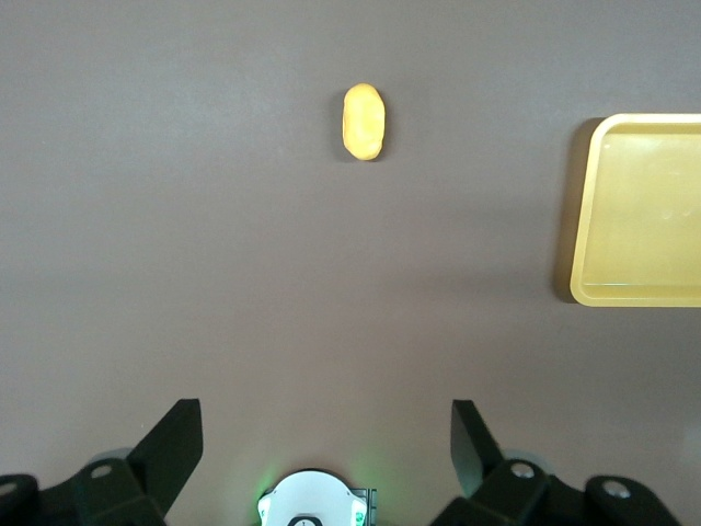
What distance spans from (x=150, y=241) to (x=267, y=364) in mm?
258

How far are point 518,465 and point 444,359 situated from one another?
57.0 centimetres

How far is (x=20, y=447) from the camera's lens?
734 mm

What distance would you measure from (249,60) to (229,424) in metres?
0.560

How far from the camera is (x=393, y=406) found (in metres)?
0.683

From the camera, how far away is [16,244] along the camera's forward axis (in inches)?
25.18

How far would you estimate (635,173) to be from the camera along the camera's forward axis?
0.586 meters

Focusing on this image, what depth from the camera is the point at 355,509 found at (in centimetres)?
71.4

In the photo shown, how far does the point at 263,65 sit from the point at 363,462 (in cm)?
63.2

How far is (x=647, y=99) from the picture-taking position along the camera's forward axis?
0.557m

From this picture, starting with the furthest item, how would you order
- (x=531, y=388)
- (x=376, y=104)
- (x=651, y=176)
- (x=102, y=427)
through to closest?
(x=102, y=427) → (x=531, y=388) → (x=651, y=176) → (x=376, y=104)

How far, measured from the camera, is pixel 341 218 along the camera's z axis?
611 millimetres

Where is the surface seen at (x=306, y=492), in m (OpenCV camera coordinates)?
(-0.079, 0.373, 0.700)

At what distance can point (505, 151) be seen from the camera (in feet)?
1.901

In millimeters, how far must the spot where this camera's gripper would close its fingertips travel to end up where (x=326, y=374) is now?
521

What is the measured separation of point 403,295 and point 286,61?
36.3 centimetres

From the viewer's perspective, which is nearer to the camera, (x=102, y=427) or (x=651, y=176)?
(x=651, y=176)

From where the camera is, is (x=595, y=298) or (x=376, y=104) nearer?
(x=376, y=104)

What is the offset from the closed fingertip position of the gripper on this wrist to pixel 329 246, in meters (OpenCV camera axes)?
(-0.026, -0.094, 0.458)

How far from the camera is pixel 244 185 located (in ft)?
1.983

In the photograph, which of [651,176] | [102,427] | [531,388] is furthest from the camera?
[102,427]

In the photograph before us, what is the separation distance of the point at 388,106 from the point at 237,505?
70.8 cm

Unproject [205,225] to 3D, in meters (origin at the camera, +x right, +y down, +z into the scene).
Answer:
(-0.217, -0.062, 0.621)

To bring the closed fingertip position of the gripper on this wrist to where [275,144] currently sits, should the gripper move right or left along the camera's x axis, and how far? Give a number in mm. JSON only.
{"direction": "left", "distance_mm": 98}

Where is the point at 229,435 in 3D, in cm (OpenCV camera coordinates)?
(-20.9, 28.2, 71.0)

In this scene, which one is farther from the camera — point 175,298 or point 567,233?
point 175,298

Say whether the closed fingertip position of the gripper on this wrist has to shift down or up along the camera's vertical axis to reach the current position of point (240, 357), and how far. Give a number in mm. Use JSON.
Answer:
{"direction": "down", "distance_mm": 81}
